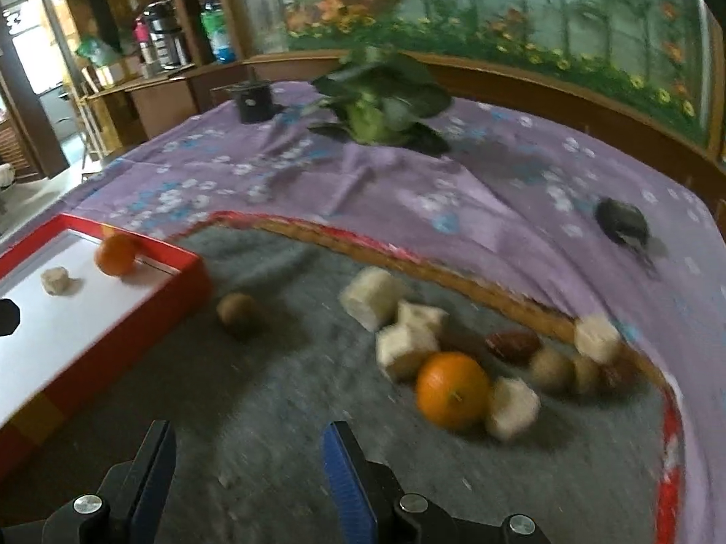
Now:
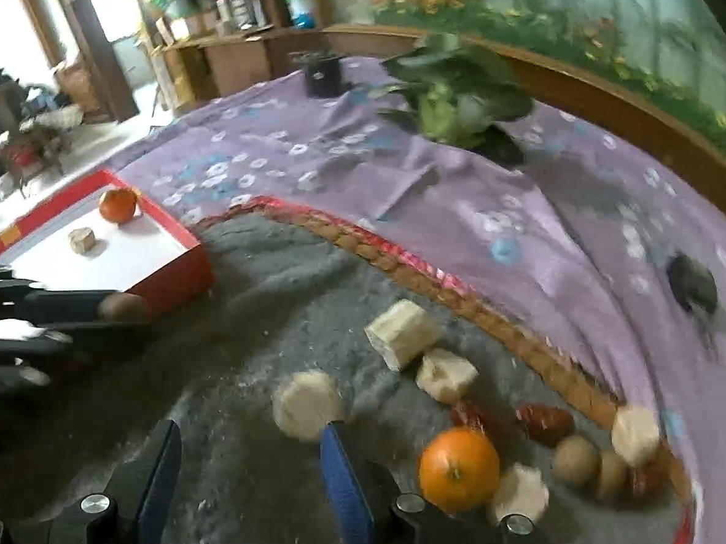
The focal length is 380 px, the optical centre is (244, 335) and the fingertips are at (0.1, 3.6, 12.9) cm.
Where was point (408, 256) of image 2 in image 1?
[362, 239]
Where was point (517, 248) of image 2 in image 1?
[457, 220]
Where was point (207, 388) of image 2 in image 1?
[206, 380]
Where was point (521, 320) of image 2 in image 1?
[473, 273]
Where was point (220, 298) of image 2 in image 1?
[204, 302]
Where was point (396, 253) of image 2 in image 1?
[351, 238]
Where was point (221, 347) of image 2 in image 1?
[212, 343]
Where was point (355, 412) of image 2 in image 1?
[345, 368]
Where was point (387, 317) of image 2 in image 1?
[357, 283]
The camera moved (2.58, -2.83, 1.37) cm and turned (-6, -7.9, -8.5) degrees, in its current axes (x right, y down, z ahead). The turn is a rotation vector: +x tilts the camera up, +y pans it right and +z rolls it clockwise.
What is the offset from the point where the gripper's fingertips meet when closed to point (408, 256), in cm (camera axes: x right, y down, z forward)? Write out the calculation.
Match in image 1: (362, 239)
Lens distortion: significant, but it mostly cancels in the depth
With the camera's turn undone = (362, 239) rotated by (6, 7.9, 8.5) degrees = (445, 213)
Shift in y = 213 - 256 = -43 px
Pixels from centre = 213 - 335 = -122 px
Depth = (focal length * move down - pixels from centre * move ahead) / shift = (380 * (-2.83) - (-122) * 1.37) / (-43) = (-1075.4 - (-167.14)) / (-43) = -908.26 / (-43) = 21.1 cm
Right of the camera ≈ 10.0 cm
Down from the camera ≈ -4.8 cm
Offset = (right, down, depth) - fingertips = (10.0, -4.8, 21.1) - (0.1, 3.6, 12.9) = (9.9, -8.4, 8.2) cm
Between the fingers? no
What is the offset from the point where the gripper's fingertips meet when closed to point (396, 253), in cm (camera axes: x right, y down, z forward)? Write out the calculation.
Match in image 1: (351, 238)
Lens distortion: small
With the camera's turn undone = (351, 238) rotated by (6, 7.9, 8.5) degrees = (432, 211)
Shift in y = 211 - 253 = -42 px
Pixels from centre = 211 - 335 = -124 px
Depth = (focal length * move down - pixels from centre * move ahead) / shift = (380 * (-2.83) - (-124) * 1.37) / (-42) = (-1075.4 - (-169.88)) / (-42) = -905.52 / (-42) = 21.6 cm
Right of the camera ≈ 9.4 cm
Down from the camera ≈ -5.0 cm
Offset = (right, down, depth) - fingertips = (9.4, -5.0, 21.6) - (0.1, 3.6, 12.9) = (9.3, -8.6, 8.7) cm
Between the fingers? no
